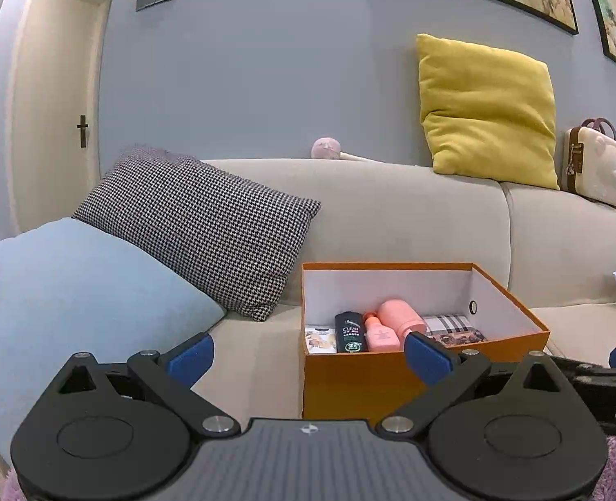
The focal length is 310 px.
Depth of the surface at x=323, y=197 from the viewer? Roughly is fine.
612 mm
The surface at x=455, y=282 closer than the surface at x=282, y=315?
Yes
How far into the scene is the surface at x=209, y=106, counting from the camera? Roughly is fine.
750 mm
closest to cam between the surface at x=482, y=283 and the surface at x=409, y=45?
The surface at x=482, y=283
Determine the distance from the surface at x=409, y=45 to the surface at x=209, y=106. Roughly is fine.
573 mm
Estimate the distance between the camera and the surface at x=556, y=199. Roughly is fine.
596 mm
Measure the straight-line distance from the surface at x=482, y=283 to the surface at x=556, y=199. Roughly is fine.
456 mm
